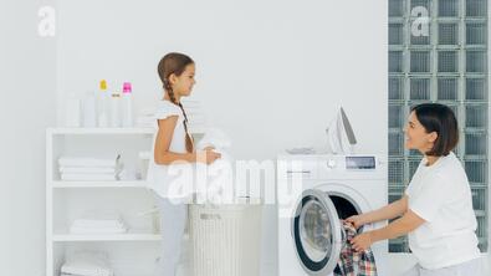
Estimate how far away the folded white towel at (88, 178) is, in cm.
336.1
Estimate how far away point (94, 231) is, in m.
3.38
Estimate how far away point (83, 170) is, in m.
3.36
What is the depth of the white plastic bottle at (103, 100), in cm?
359.1
